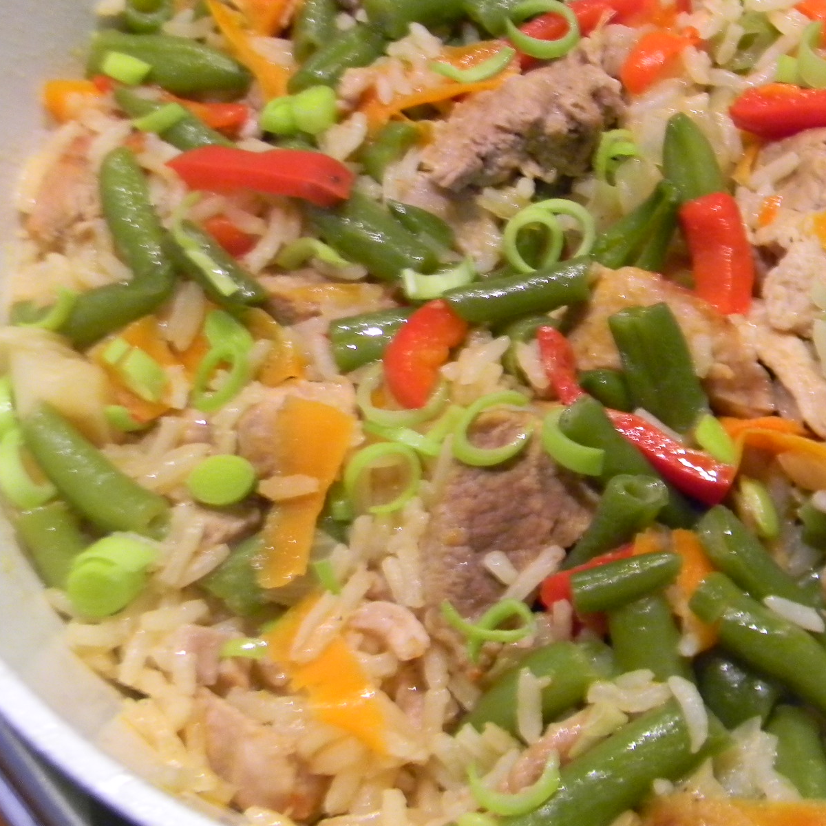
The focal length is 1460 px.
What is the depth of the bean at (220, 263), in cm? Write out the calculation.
Edges: (172, 223), (257, 305)
Actual size ≈ 2.2 cm
Size in pixels = √((257 − 172)² + (305 − 223)²) = 118 px
Distance from the camera = focal length × actual size / size in pixels = 1460 × 2.2 / 118 = 27.2 cm
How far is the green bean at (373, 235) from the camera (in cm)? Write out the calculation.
Edges: (308, 210), (437, 265)
Actual size ≈ 2.7 cm
Size in pixels = √((437 − 308)² + (265 − 210)²) = 140 px
Distance from the camera = focal length × actual size / size in pixels = 1460 × 2.7 / 140 = 28.2 cm
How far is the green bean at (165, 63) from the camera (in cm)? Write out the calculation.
Edges: (91, 43), (248, 83)
Actual size ≈ 3.2 cm
Size in pixels = √((248 − 91)² + (83 − 43)²) = 162 px
Distance from the camera = focal length × actual size / size in pixels = 1460 × 3.2 / 162 = 28.8 cm
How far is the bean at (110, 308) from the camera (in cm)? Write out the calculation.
Edges: (59, 332), (170, 275)
Actual size ≈ 2.4 cm
Size in pixels = √((170 − 59)² + (332 − 275)²) = 125 px
Distance from the camera = focal length × actual size / size in pixels = 1460 × 2.4 / 125 = 28.0 cm
